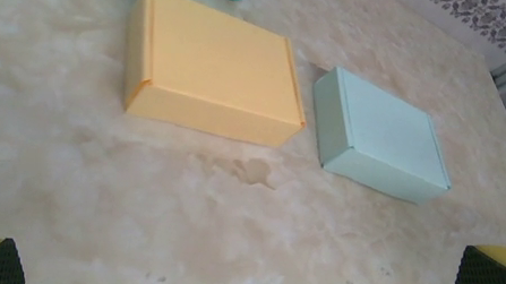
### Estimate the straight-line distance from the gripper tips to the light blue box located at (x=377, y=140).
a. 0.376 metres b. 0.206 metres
a.

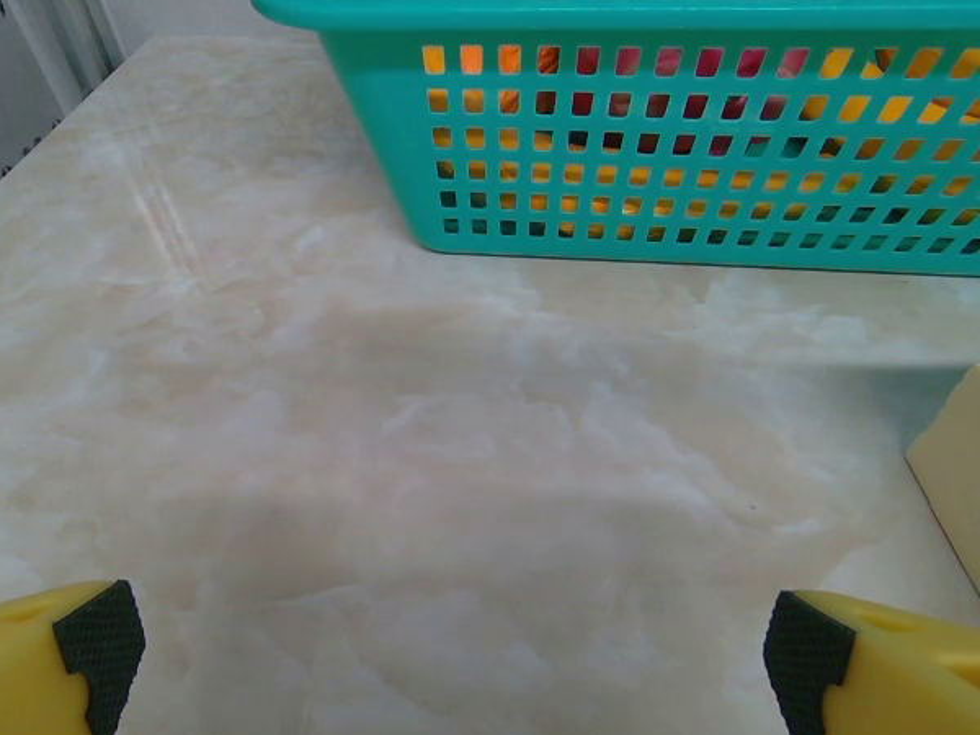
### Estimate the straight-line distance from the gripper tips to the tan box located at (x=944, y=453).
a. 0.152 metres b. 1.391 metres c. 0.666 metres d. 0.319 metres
a.

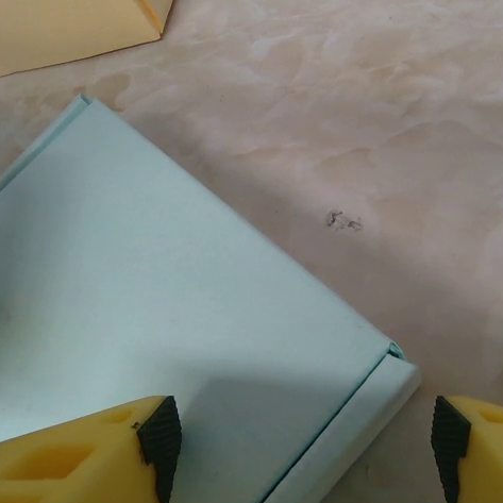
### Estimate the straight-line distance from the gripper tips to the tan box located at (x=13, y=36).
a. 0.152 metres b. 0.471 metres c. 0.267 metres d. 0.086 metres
c.

